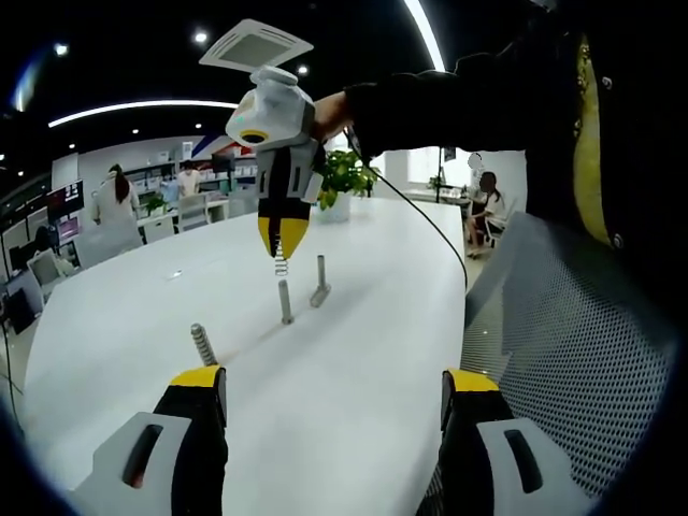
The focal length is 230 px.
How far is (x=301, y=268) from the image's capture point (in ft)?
1.555

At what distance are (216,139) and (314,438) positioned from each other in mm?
6778

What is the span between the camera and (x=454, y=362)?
8.28 inches

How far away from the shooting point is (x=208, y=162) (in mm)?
4608

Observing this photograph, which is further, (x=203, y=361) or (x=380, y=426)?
(x=203, y=361)

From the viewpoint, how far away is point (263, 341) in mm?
255

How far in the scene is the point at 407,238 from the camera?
2.265ft

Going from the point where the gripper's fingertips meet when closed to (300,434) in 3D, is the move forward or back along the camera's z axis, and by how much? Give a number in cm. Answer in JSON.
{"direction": "forward", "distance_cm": 2.8}

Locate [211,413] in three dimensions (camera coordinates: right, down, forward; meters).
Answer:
(-0.049, 0.056, 0.063)

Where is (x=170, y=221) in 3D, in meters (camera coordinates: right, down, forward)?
(-2.107, -0.569, 2.237)

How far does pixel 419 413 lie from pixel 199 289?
0.414m

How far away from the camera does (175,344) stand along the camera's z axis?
23.1cm

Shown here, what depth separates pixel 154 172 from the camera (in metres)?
3.591

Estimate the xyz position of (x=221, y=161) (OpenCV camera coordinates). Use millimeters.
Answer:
(-2183, -1976, 3521)

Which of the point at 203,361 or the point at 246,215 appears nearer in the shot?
the point at 203,361

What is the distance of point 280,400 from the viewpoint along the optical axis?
0.177 meters

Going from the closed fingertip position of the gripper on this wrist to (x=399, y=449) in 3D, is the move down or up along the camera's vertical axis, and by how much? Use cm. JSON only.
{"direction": "down", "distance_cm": 8.0}

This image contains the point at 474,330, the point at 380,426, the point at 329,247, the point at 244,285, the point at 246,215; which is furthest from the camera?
the point at 246,215

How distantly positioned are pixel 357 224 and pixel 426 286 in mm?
564

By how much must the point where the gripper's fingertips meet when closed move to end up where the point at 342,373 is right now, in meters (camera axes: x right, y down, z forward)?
(0.000, 0.048, 0.095)

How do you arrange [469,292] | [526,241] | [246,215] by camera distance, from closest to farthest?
[526,241] < [469,292] < [246,215]

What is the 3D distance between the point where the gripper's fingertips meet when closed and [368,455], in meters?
0.084

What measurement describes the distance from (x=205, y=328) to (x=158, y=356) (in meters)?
0.084

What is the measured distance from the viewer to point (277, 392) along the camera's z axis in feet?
0.606

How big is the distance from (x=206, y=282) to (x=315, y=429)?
376 mm

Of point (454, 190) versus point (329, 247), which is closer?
point (329, 247)

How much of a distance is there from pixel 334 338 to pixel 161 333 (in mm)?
254
